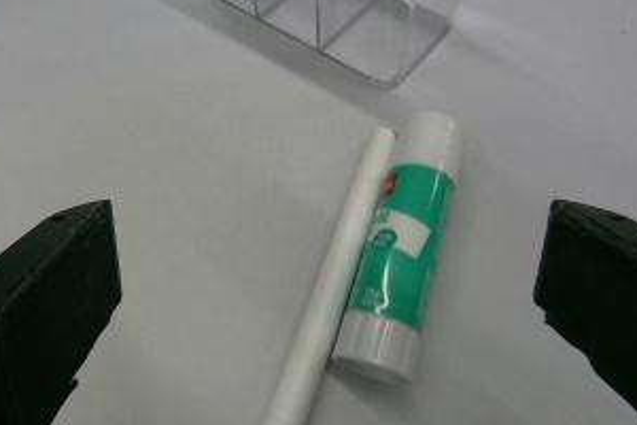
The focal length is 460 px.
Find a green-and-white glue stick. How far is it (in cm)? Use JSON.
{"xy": [379, 336], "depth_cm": 13.7}
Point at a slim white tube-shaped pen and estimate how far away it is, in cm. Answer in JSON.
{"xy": [311, 349], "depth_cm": 15.4}
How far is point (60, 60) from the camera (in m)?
0.245
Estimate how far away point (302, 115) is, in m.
0.212
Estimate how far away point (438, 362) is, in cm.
15.4
